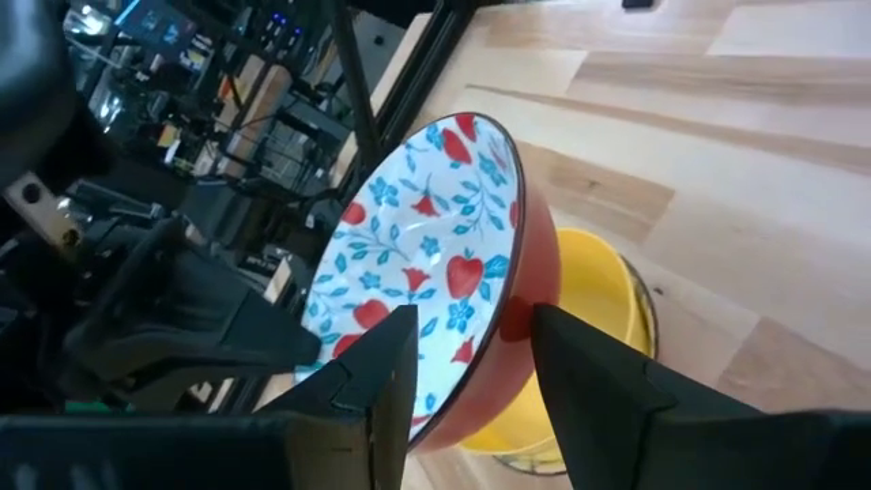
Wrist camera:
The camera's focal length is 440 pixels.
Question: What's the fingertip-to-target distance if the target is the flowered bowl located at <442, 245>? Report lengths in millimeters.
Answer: 70mm.

